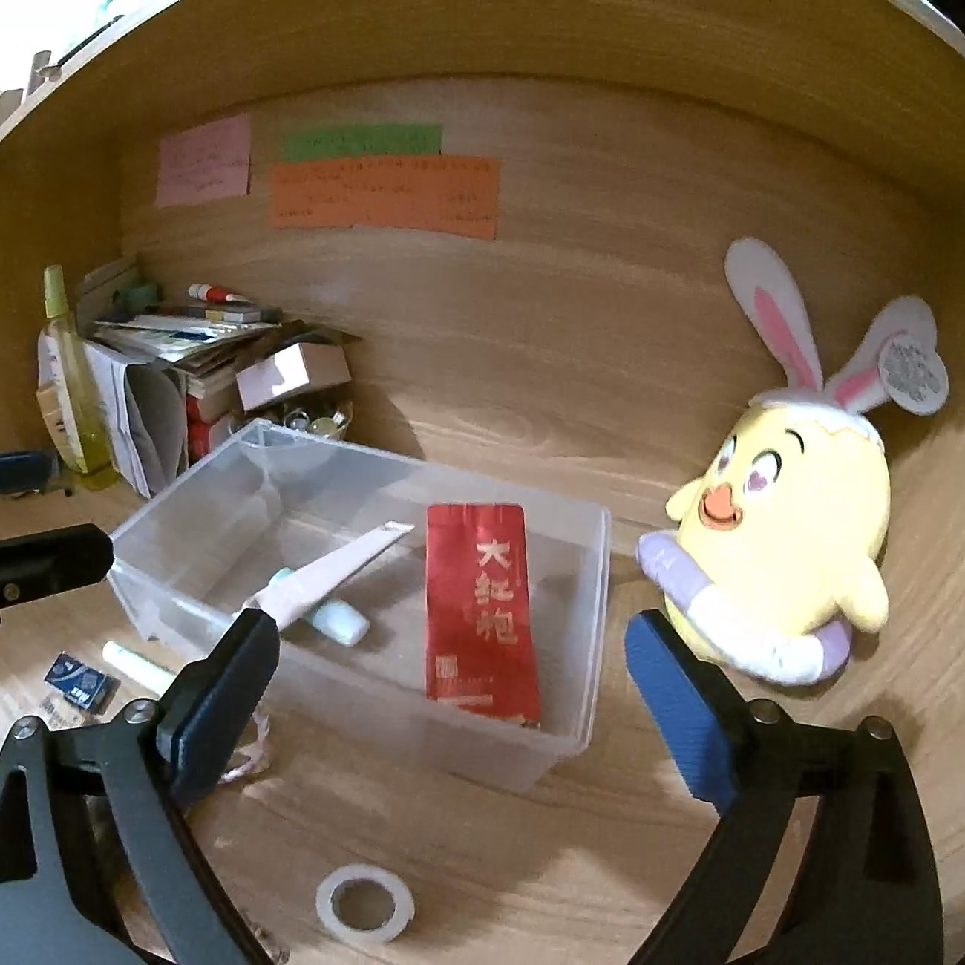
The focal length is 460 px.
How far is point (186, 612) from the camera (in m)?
0.186
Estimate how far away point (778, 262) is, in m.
0.210
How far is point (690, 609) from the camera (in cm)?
21.2
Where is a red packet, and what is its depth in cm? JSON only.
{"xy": [479, 651], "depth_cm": 22.1}
